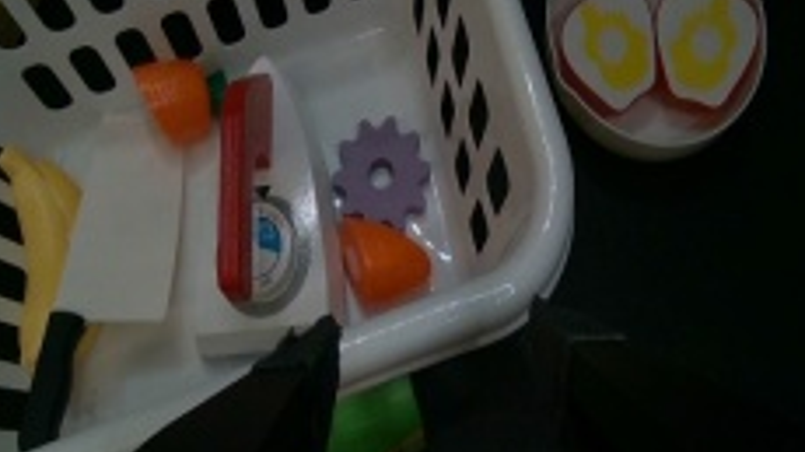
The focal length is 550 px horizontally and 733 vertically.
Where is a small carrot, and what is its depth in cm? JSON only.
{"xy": [176, 89], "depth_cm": 29.4}
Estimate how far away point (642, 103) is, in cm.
30.4
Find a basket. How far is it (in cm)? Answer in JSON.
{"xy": [484, 68], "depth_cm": 22.3}
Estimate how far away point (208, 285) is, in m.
0.28
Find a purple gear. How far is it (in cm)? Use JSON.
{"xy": [386, 166], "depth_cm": 30.7}
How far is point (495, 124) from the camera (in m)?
0.22
